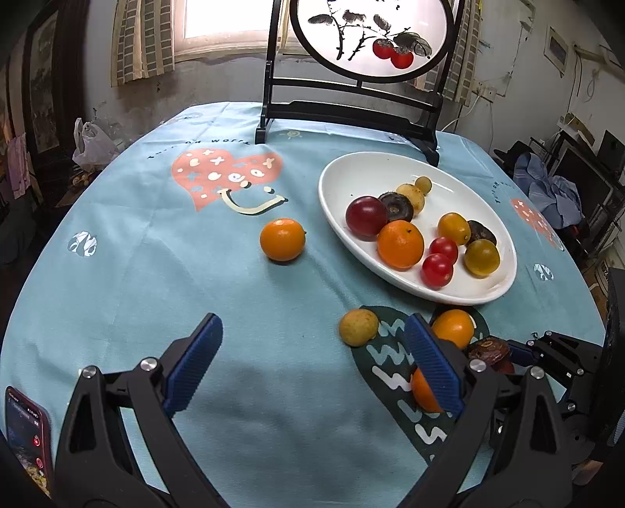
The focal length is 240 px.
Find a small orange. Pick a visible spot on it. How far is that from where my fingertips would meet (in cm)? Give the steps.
Where the fingertips would meet: at (312, 310), depth ~ 13.1 cm
Small orange: at (281, 239), depth ~ 19.5 cm
Ahead = object depth - fingertip depth = 19.5 - 13.1 = 6.4 cm
Right of the fingertips ~ -2.5 cm
Down from the fingertips ~ -4.1 cm
Distance = sqrt(ahead**2 + right**2 + down**2) = sqrt(6.4**2 + (-2.5)**2 + (-4.1)**2) = 8.0 cm
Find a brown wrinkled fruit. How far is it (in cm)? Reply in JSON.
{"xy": [488, 349], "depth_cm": 14.0}
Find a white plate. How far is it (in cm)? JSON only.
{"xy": [335, 203], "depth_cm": 25.7}
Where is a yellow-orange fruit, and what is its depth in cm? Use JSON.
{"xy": [453, 327], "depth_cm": 15.3}
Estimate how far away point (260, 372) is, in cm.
14.4
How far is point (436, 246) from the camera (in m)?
0.210
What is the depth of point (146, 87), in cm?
75.6
